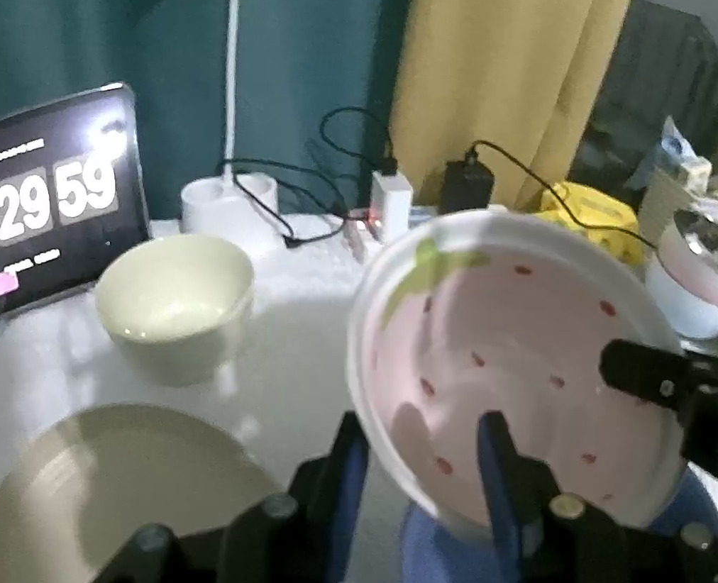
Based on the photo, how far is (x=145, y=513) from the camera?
204mm

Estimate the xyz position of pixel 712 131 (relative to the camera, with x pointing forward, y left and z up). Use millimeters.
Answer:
(916, -1024, 507)

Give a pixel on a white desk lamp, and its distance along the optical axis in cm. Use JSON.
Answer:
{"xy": [231, 71], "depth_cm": 32.4}

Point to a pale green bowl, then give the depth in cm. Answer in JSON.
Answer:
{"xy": [175, 306], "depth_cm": 34.3}

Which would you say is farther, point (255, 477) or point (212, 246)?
point (212, 246)

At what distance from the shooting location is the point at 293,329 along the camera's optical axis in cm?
35.1

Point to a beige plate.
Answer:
(125, 533)

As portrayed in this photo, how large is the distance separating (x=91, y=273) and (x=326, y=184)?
263 millimetres

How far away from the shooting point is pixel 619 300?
0.484 ft

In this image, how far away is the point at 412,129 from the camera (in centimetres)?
41.1

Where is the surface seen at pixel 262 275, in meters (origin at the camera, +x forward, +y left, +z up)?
(0.397, 0.090, 0.015)

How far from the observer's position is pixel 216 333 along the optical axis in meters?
0.262

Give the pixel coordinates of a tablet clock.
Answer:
[33, 214]

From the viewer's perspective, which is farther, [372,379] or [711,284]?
[711,284]

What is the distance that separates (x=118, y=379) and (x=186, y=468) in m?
0.117

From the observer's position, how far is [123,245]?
0.361 meters

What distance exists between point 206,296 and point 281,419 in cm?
12.6

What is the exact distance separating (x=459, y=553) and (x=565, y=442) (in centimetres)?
9.6

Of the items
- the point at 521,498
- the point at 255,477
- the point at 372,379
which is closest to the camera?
the point at 521,498

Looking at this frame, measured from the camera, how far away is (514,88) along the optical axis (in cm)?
38.4

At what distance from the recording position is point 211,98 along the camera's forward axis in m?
0.361

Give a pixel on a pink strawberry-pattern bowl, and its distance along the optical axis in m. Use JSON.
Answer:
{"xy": [516, 349], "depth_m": 0.173}
